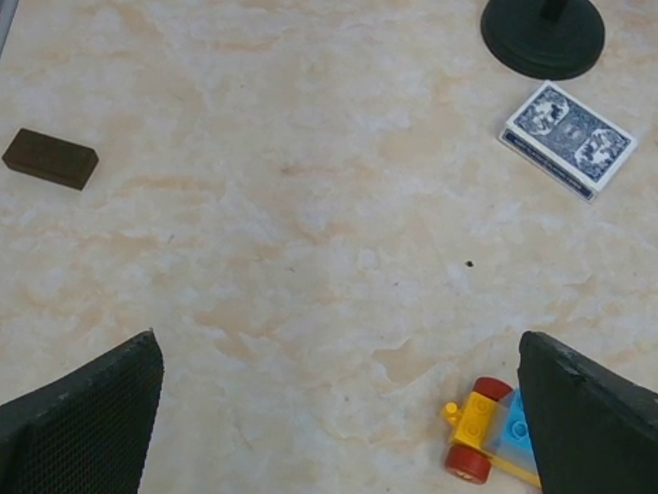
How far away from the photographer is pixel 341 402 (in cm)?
39.3

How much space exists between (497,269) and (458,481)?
15.3 cm

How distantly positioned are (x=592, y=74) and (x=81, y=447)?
0.54 metres

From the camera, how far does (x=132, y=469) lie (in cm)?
12.6

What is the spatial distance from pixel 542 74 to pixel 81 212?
15.35 inches

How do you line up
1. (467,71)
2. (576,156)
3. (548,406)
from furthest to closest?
(467,71) > (576,156) > (548,406)

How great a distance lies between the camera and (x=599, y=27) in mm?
542

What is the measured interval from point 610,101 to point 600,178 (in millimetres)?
99

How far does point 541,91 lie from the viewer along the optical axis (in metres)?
0.50

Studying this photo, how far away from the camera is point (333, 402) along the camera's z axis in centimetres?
39.3

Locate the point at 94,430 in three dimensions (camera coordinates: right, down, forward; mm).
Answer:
(-41, 32, 106)

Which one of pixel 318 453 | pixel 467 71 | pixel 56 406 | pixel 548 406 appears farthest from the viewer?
pixel 467 71

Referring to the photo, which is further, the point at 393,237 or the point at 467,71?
the point at 467,71

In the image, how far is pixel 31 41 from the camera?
0.52 meters

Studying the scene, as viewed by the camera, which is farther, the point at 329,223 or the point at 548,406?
the point at 329,223

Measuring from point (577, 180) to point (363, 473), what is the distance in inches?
10.70

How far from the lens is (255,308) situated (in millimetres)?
419

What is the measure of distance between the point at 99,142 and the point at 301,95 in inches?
6.39

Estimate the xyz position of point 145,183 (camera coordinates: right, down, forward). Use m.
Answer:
(-0.136, -0.047, 0.460)

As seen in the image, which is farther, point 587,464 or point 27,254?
point 27,254

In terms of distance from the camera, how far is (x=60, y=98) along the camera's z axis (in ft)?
1.61

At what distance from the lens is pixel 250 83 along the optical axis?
510mm

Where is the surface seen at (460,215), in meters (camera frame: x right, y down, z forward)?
(0.099, -0.024, 0.463)
